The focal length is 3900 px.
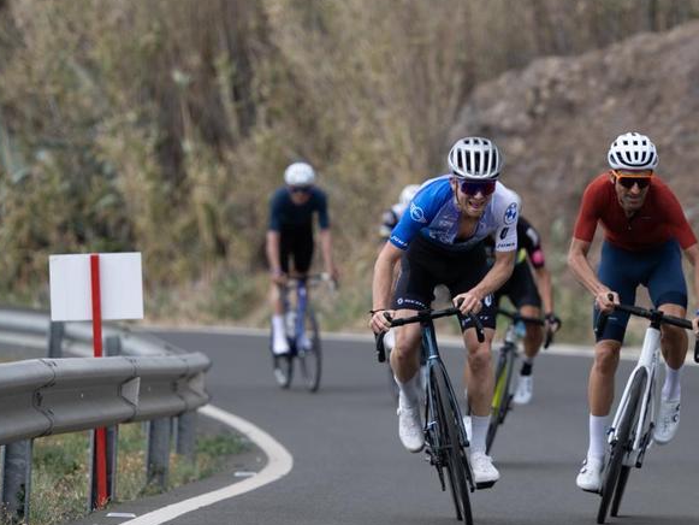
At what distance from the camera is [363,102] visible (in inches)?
2398

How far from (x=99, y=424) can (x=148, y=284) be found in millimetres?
42713

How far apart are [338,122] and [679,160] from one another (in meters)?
8.28

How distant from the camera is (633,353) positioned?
4158 cm

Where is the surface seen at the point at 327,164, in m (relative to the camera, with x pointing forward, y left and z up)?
(64.32, 0.36, 1.62)

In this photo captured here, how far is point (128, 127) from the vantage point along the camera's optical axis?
6438 cm

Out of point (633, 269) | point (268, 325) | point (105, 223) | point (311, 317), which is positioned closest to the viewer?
point (633, 269)

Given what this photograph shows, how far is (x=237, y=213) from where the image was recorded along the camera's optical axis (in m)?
63.5

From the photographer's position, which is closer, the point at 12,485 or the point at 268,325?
the point at 12,485

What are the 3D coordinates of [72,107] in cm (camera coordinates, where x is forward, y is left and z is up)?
(6546, 464, 259)

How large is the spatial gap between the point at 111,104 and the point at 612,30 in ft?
30.3

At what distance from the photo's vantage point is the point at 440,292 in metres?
49.1

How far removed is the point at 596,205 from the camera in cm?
2048

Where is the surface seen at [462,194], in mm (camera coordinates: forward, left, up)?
(19555, -568, 341)

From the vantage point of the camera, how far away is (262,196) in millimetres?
62970

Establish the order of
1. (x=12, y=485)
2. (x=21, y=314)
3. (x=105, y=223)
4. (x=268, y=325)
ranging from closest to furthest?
(x=12, y=485) < (x=21, y=314) < (x=268, y=325) < (x=105, y=223)

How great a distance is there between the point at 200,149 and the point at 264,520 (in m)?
46.5

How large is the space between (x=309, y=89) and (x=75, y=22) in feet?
17.8

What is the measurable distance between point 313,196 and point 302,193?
16 centimetres

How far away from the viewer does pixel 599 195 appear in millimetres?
20416

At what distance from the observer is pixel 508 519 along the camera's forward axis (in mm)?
19618
